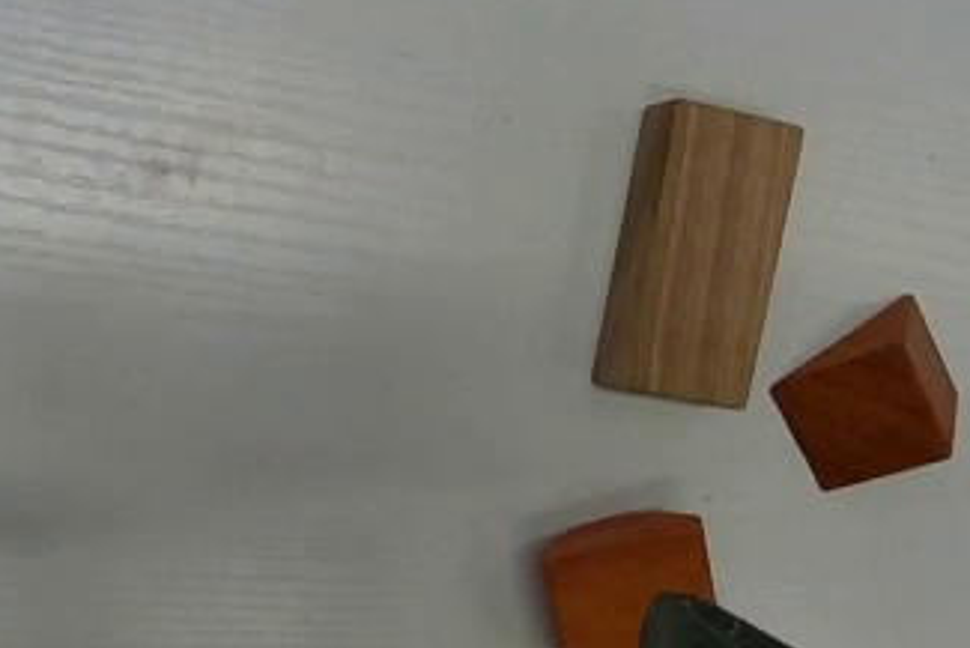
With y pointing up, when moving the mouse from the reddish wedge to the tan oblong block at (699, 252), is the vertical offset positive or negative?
positive
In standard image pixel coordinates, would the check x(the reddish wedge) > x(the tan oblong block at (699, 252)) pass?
yes
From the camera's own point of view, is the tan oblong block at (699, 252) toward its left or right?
right
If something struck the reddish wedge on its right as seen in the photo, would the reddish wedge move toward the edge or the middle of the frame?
the middle
